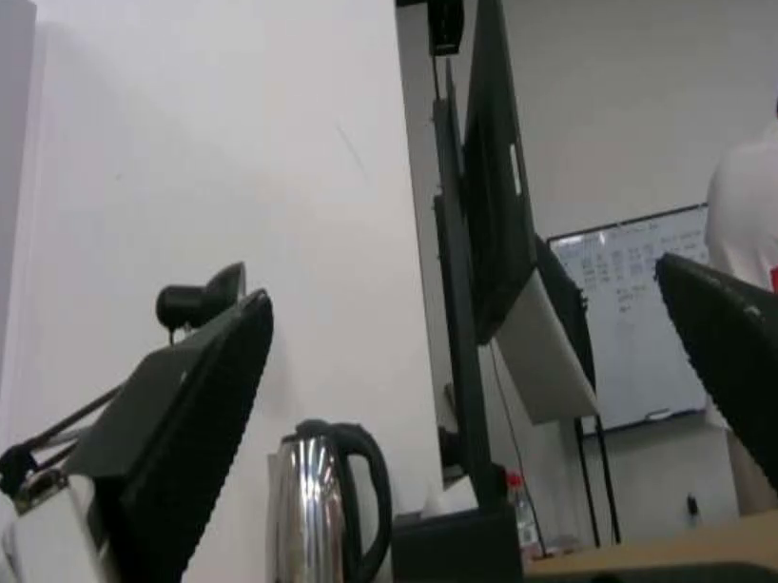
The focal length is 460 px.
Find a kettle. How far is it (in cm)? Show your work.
Position in the image: (324, 501)
Edge pixels: (268, 501), (391, 501)
Span in the image = 391 - 268 = 123 px
Actual span ≈ 21.6 cm
Distance from the camera = focal length * actual span / span in the image = 460 * 21.6 / 123 = 80.8 cm
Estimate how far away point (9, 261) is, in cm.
102.6
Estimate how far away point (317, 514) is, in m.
0.793
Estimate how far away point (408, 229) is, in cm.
101.8
